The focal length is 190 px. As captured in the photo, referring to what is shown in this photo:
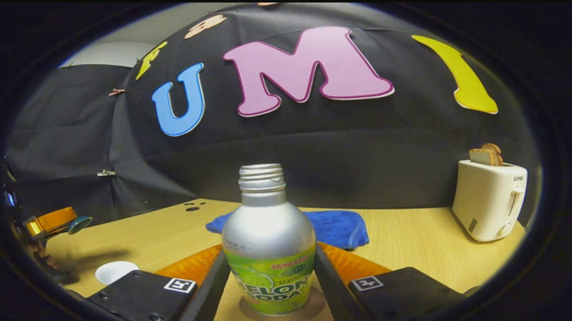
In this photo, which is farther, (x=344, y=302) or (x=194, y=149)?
(x=194, y=149)

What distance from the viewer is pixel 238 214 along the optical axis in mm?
108

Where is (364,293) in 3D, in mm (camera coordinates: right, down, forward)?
(42, 72, 59)

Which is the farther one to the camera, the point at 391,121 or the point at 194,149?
the point at 194,149

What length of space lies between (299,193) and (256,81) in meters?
0.360

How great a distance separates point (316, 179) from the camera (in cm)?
45.4

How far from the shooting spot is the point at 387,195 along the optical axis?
39.4cm

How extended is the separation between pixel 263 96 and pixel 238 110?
0.283 ft

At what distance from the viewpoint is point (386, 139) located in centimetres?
36.6

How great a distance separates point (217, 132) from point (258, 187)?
1.532ft

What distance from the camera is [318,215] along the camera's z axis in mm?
387

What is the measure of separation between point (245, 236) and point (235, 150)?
444 millimetres

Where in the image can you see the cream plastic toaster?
[489, 197]

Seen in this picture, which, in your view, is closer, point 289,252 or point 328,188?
point 289,252

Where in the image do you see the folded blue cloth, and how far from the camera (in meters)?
[334, 225], 0.323 meters

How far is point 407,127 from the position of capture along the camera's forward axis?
13.33 inches

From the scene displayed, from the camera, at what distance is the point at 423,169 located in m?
0.342

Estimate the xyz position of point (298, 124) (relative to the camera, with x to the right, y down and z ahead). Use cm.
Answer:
(3.0, -10.1, 42.9)

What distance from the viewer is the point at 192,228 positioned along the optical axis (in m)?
0.421
